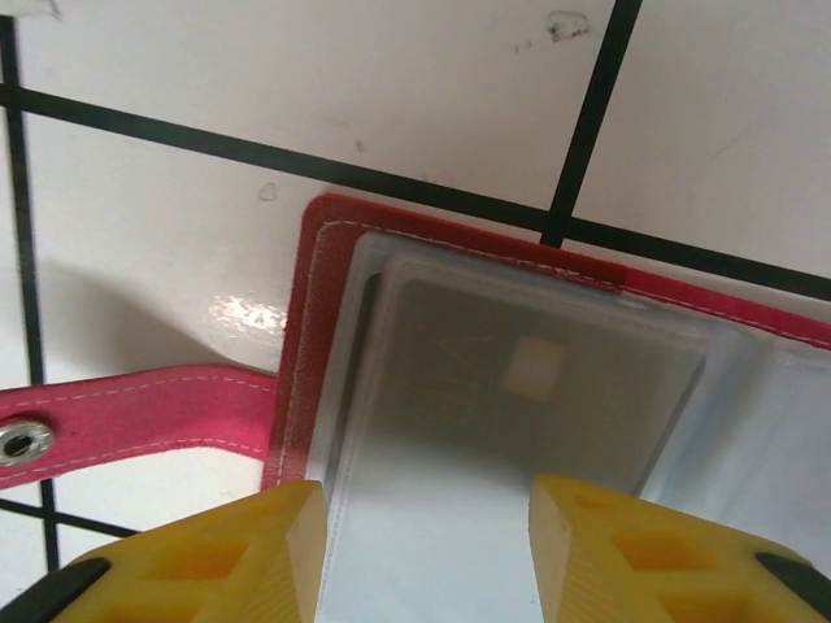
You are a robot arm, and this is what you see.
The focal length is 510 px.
Looking down the gripper's axis, how far ahead of the tips is the greyish credit card? 9 millimetres
gripper has to go right for the greyish credit card? (yes/no) yes
